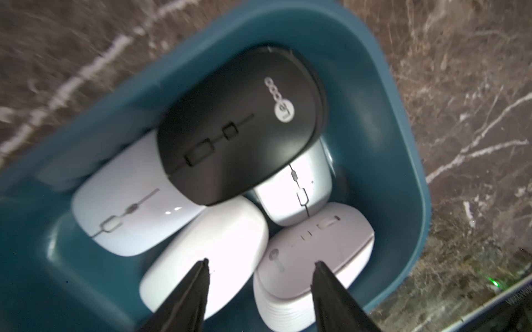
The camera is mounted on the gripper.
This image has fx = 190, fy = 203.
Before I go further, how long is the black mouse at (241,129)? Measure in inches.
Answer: I'd put the black mouse at (241,129) at 3.5 inches.
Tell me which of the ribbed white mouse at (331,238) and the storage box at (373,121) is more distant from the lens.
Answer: The ribbed white mouse, it's more distant.
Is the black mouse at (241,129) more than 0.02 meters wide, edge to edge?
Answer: Yes
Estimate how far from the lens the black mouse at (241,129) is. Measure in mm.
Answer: Roughly 91 millimeters.
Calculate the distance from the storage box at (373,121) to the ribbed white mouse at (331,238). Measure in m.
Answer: roughly 0.075 meters
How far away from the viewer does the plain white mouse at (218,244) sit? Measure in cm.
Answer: 12.4 centimeters, roughly.
